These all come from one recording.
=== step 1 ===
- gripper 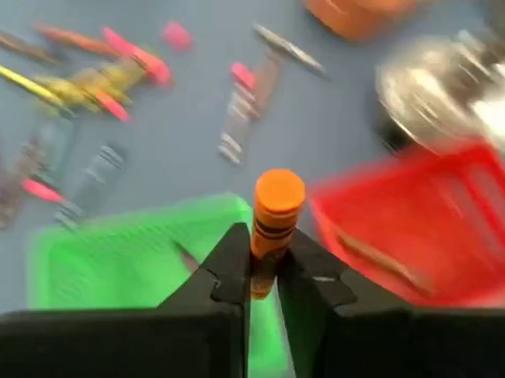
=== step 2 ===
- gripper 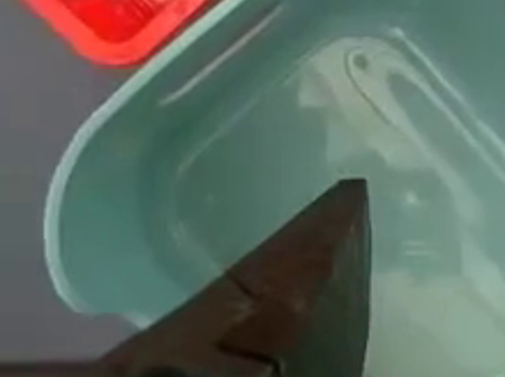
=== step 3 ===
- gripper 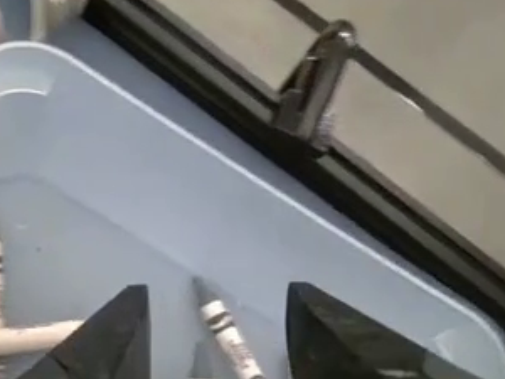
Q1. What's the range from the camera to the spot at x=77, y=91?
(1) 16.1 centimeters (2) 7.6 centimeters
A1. 1

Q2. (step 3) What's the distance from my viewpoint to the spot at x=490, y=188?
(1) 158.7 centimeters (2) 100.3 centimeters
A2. 1

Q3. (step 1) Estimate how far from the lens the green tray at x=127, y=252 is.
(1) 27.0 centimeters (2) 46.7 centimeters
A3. 1

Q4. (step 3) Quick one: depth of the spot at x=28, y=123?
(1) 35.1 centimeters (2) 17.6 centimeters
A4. 2

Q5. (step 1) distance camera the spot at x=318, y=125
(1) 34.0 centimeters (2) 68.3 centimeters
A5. 1

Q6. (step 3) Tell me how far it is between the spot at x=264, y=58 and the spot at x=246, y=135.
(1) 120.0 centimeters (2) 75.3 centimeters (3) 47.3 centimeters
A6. 1

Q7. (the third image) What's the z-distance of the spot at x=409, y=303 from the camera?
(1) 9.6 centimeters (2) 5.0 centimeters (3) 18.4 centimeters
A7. 3

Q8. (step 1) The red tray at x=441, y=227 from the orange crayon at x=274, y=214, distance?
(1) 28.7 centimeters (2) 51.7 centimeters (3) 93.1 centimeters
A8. 1

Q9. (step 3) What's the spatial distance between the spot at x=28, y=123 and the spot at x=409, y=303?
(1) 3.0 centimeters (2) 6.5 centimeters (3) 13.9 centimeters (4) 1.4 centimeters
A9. 3

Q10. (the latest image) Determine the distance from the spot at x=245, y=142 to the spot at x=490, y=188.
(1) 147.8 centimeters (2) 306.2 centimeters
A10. 1

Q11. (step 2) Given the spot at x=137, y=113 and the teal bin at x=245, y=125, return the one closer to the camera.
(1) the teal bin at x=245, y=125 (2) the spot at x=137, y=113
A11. 2

